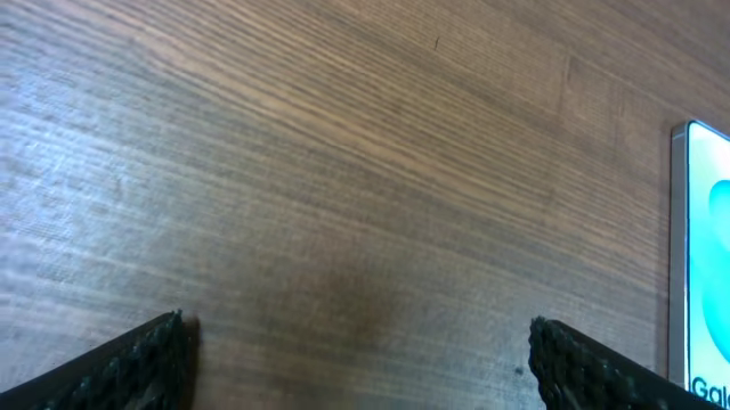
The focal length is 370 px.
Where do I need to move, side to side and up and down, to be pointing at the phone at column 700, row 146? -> right by 17.7 cm, then up by 1.6 cm
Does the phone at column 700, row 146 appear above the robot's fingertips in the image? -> yes
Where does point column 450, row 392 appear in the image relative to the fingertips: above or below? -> below
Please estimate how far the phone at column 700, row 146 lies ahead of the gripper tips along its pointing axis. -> 11.7 cm
